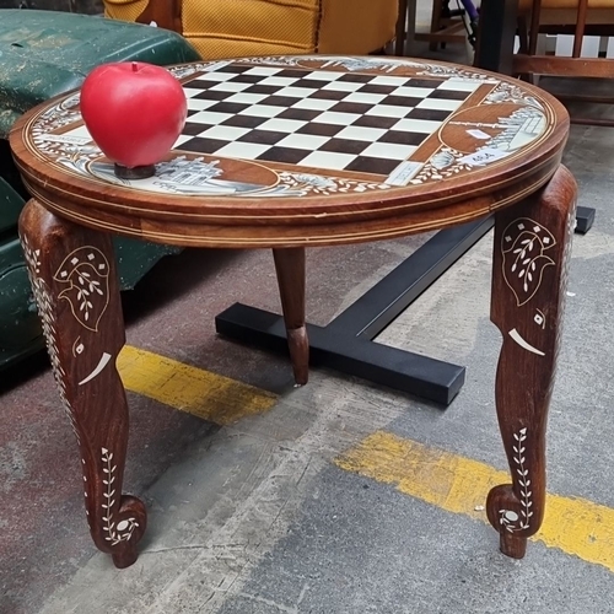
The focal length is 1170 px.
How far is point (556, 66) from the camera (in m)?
2.202
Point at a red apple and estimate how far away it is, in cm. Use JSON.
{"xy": [133, 111], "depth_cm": 110.4}
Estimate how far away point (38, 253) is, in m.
1.211
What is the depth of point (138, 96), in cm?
110.4
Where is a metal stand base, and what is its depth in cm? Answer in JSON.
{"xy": [377, 317], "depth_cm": 190.1}
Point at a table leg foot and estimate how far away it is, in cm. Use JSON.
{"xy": [527, 348], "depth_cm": 129.1}
